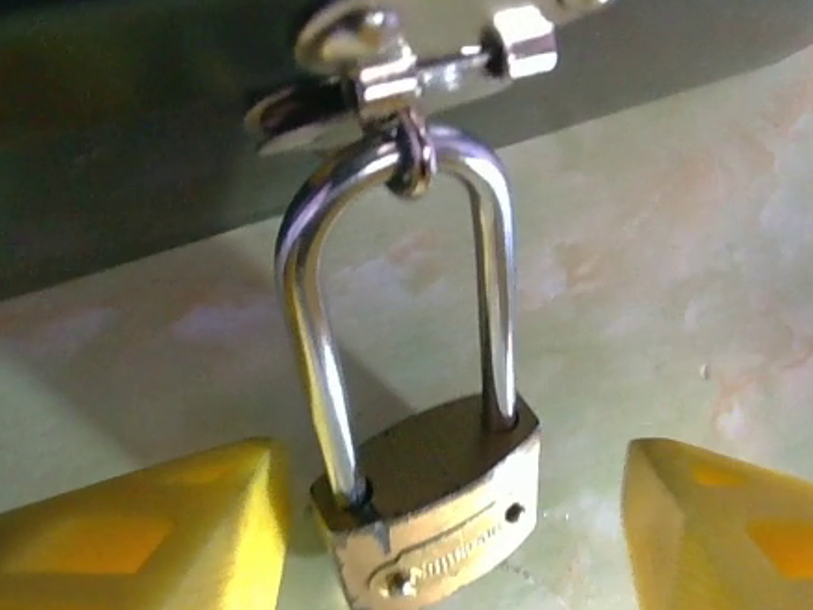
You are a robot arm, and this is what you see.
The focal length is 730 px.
Hey, is the metal hasp at (466, 17) within 6.3 inches of your fingertips right now? Write 1 for yes and 0 for no.
Answer:
1
Looking through the gripper camera, what's the vertical distance between the gripper's aim line and the padlock at (431, 508) in inches? Reply in plain English.
Answer:
Move 0.1 inches down.
sideways offset the padlock at (431, 508) vs gripper
Report lengths in inches. Reply in plain English.
Answer:
My estimate is 0.1 inches left.
Please report the distance between the lens and the padlock at (431, 508). Report lengths in inches. Reply in plain English.
Answer:
Somewhere near 3.4 inches.
